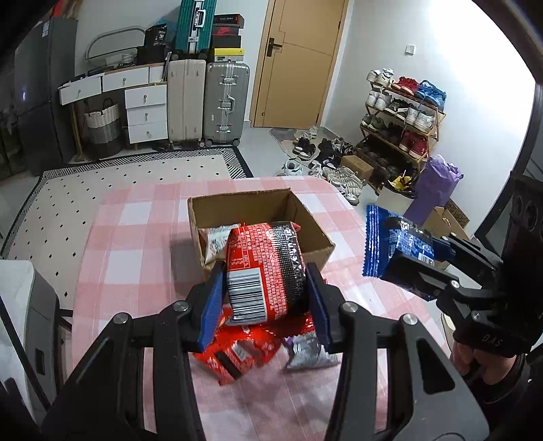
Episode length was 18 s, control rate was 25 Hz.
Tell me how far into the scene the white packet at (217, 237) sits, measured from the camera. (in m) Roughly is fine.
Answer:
0.4 m.
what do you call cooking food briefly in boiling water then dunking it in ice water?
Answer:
blanching
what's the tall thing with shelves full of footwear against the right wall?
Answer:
a shoe rack
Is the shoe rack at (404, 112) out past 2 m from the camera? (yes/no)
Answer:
No.
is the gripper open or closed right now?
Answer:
The gripper is closed around a red, white and black packet.
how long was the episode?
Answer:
The episode was 18 s long.
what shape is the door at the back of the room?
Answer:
tall rectangle
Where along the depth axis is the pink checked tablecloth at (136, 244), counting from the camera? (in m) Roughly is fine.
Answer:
0.4 m.
